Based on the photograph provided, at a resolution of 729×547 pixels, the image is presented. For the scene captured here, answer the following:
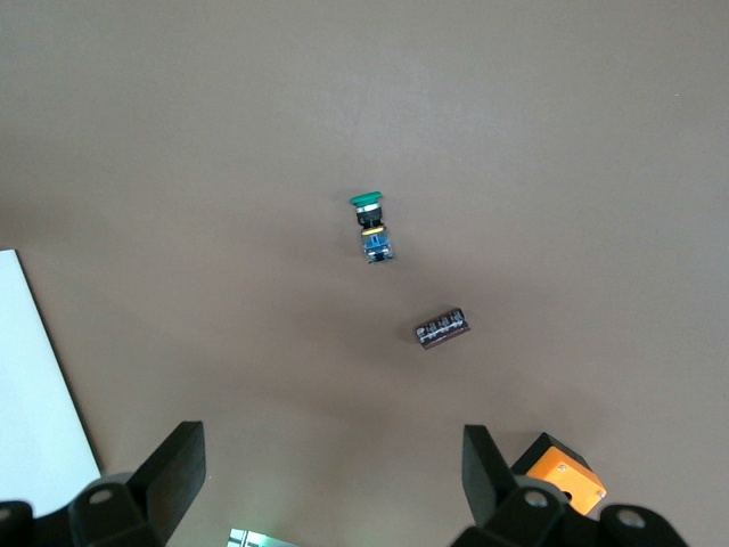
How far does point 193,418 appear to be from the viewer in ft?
1.990

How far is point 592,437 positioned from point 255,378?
451 millimetres

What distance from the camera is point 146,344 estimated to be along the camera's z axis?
0.587 metres

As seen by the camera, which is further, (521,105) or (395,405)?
(395,405)

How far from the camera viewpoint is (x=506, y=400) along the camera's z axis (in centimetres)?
57.0

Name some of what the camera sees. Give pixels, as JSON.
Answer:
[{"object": "orange block", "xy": [560, 476]}]

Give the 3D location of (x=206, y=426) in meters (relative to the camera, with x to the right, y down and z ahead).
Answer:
(-0.222, 0.210, 0.608)

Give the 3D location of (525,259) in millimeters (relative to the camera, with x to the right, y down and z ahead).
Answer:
(191, -19, 530)

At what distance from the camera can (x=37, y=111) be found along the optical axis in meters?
0.530

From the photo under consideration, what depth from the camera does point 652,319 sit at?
53.6cm

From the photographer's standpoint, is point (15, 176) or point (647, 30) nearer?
point (647, 30)

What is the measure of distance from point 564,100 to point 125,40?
506 mm

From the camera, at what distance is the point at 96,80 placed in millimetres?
517

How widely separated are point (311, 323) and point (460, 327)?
18.7cm

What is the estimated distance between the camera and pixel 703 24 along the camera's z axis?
46.4 cm

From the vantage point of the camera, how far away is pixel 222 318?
0.572 meters

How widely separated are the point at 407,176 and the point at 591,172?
8.33 inches

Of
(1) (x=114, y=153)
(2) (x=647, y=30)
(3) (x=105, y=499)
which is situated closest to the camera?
(3) (x=105, y=499)
